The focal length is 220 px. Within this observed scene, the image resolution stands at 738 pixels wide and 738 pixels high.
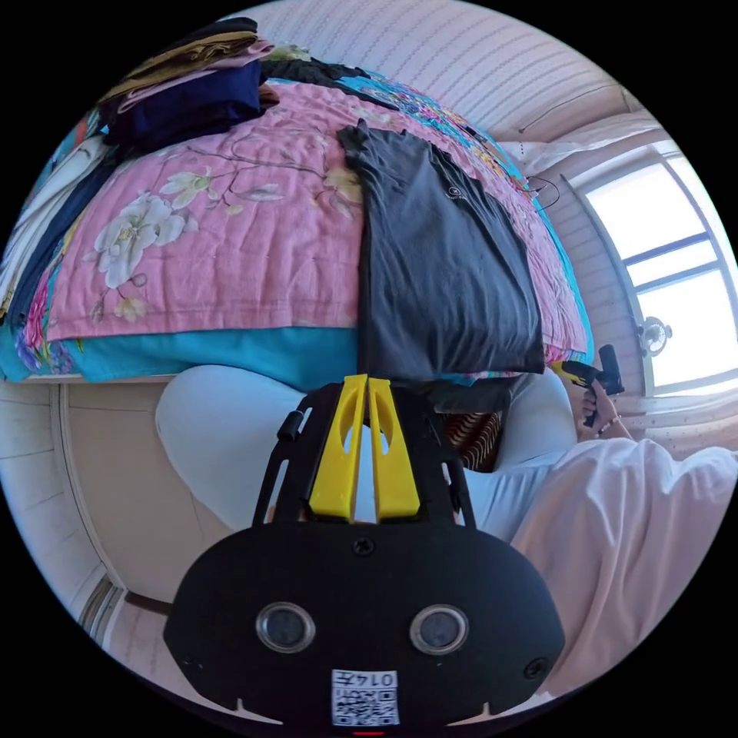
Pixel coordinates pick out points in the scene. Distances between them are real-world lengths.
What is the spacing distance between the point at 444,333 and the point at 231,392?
0.354 metres

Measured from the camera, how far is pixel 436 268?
1.173 ft

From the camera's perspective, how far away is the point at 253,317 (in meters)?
0.244

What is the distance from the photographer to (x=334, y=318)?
0.293 metres

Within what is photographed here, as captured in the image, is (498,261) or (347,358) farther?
(498,261)

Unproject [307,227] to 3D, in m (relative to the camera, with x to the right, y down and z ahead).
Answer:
(-0.094, -0.216, 0.264)

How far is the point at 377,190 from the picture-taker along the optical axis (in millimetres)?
307

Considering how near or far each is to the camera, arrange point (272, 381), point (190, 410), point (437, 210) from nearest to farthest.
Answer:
point (190, 410)
point (272, 381)
point (437, 210)

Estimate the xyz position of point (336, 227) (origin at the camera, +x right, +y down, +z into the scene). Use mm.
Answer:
(-55, -229, 284)

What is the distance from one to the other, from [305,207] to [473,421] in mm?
602

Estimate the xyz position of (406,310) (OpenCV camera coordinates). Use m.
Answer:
(0.054, -0.106, 0.334)

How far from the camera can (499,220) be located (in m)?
0.541

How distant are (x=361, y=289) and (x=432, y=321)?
0.451 ft

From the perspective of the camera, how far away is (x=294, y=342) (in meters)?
0.289

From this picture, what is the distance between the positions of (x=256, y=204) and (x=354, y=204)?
16.3 cm

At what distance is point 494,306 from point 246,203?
51.4 centimetres

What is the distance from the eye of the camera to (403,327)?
0.338m

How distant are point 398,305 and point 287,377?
203mm

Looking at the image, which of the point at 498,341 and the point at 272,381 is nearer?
the point at 272,381

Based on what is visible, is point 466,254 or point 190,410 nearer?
point 190,410

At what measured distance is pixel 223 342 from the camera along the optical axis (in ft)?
0.791

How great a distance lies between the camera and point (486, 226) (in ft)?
1.513

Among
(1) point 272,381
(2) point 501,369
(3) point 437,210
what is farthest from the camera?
(2) point 501,369
